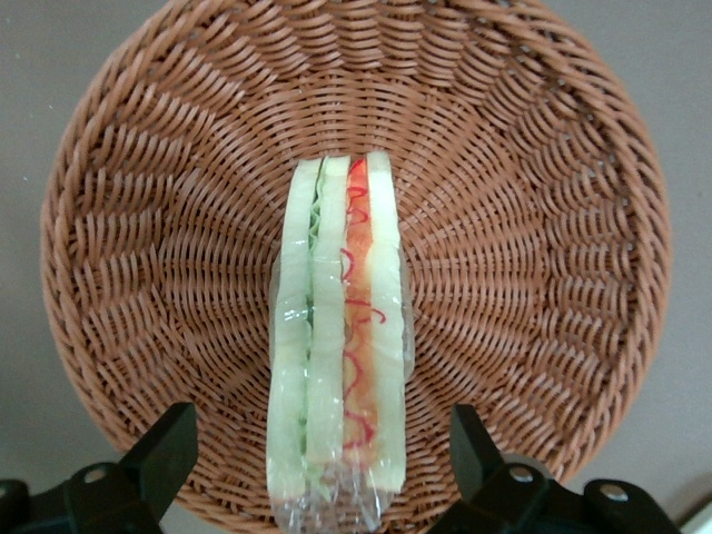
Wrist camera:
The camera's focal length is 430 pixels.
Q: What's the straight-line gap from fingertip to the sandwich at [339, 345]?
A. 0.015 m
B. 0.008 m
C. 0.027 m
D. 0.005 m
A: C.
